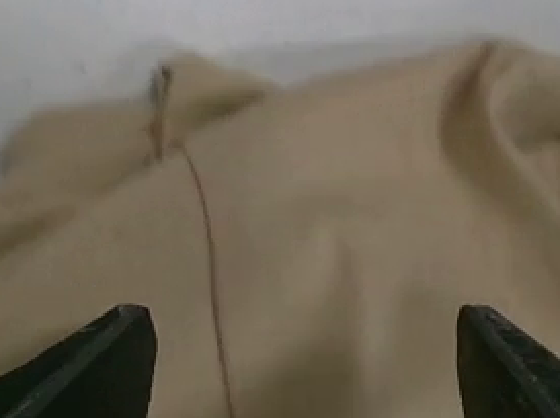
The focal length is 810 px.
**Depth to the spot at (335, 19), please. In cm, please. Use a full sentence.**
The distance between the lens and the spot at (335, 19) is 23.2 cm.

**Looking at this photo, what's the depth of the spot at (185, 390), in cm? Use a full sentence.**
The distance from the camera to the spot at (185, 390) is 17.6 cm.

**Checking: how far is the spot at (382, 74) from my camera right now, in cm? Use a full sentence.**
Seen from the camera, the spot at (382, 74) lies at a depth of 22.3 cm.

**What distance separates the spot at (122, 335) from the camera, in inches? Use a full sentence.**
The range from the camera to the spot at (122, 335) is 5.1 in.

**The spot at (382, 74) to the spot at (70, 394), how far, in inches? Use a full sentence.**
The real-world distance between the spot at (382, 74) and the spot at (70, 394) is approximately 5.7 in.

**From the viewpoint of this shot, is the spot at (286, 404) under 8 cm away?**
No.

